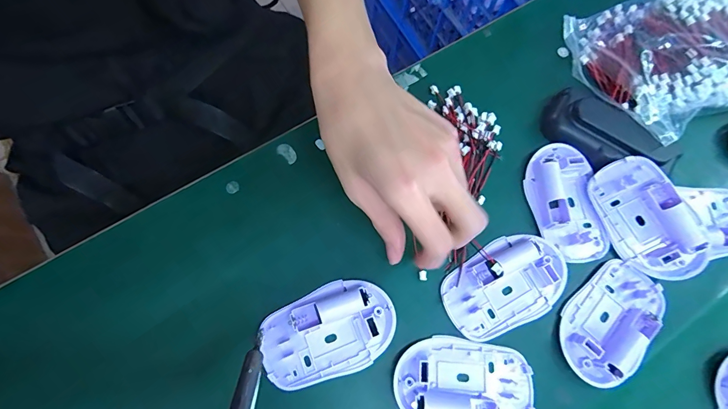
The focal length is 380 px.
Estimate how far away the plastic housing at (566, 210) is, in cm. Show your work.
Endpoints: (549, 143), (578, 263)
Actual size ≈ 9.9 cm
Size in the image = √((578 - 549)² + (263 - 143)²) = 123 px
Depth = focal length × actual size / size in the image = 380 × 9.9 / 123 = 30.6 cm
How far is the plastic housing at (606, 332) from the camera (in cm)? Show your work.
Endpoints: (645, 274), (577, 376)
Actual size ≈ 8.9 cm
Size in the image = √((645 - 577)² + (376 - 274)²) = 123 px
Depth = focal length × actual size / size in the image = 380 × 8.9 / 123 = 27.5 cm
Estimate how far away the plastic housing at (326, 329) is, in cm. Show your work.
Endpoints: (260, 352), (394, 307)
Actual size ≈ 10.1 cm
Size in the image = √((394 - 260)² + (352 - 307)²) = 141 px
Depth = focal length × actual size / size in the image = 380 × 10.1 / 141 = 27.2 cm
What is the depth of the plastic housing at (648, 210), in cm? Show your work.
Endpoints: (619, 159), (679, 280)
Actual size ≈ 10.6 cm
Size in the image = √((679 - 619)² + (280 - 159)²) = 135 px
Depth = focal length × actual size / size in the image = 380 × 10.6 / 135 = 29.8 cm
